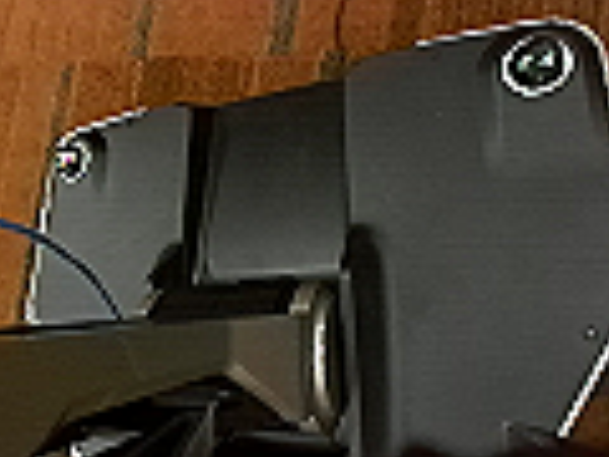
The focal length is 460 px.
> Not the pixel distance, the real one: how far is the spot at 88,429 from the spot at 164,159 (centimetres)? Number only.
36.5
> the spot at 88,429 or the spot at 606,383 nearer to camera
spot at 88,429
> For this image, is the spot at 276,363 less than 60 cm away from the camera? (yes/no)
yes
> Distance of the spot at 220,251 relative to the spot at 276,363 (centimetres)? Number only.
23.6
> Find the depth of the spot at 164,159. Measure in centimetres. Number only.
53.7
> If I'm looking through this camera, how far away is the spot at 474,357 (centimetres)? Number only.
37.2
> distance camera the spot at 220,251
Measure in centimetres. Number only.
51.1
